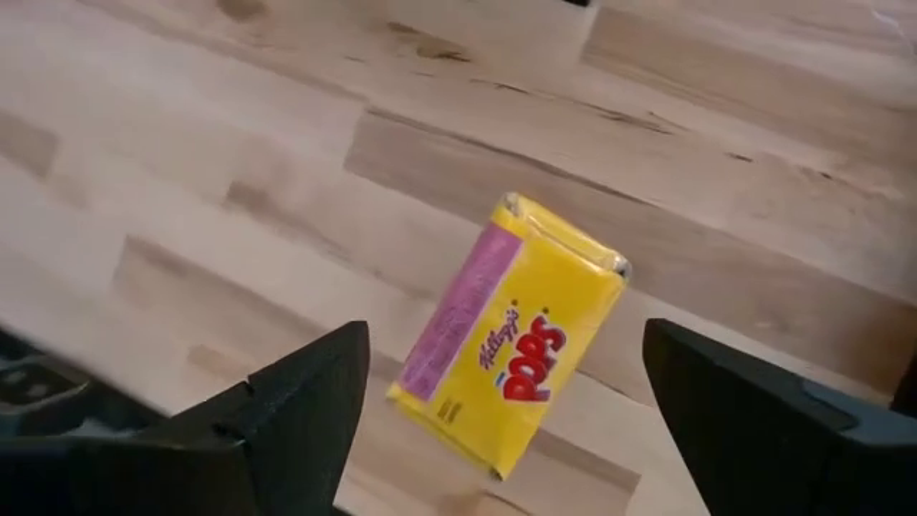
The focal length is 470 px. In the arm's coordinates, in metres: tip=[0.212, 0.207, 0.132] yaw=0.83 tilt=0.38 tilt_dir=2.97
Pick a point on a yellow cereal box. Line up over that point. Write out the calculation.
Yellow cereal box: pixel (536, 287)
Where the gripper would land: (520, 324)
Offset right in the image ≈ 0.005 m
Offset up in the image ≈ 0.010 m
Image right, in the arm's axes = (cos(yaw), sin(yaw)) = (cos(0.83), sin(0.83)) = (0.675, 0.738)
Image up, in the arm's axes = (-sin(yaw), cos(yaw)) = (-0.738, 0.675)
Move = offset right × image right + offset up × image up = 0.005 × (0.675, 0.738) + 0.010 × (-0.738, 0.675) = (-0.004, 0.010) m
Goal = tip + move = (0.212, 0.207) + (-0.004, 0.010) = (0.208, 0.217) m
Length of the move = √((-0.004)² + 0.010²) = 0.011 m
Lined up already (within 0.02 m)? 0.011 < 0.02, so yes
